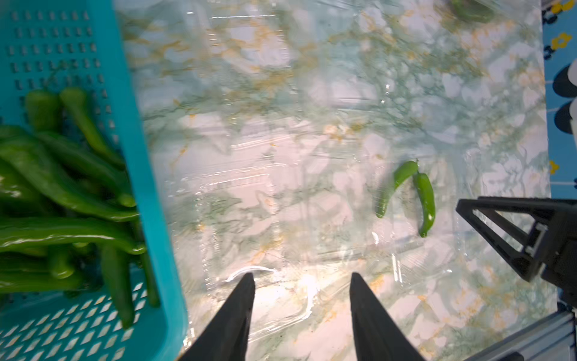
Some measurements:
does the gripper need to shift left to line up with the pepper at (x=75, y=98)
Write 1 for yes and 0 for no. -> 1
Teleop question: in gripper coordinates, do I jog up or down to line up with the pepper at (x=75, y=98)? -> Up.
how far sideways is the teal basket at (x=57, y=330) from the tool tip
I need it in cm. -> Left by 21.0 centimetres.
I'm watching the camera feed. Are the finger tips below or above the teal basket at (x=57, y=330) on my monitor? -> Above.
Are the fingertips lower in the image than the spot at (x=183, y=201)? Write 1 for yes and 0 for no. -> 1.
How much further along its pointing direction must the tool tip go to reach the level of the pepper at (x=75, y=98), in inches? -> 5.3 inches.
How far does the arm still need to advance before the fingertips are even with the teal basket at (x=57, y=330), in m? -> 0.037 metres.
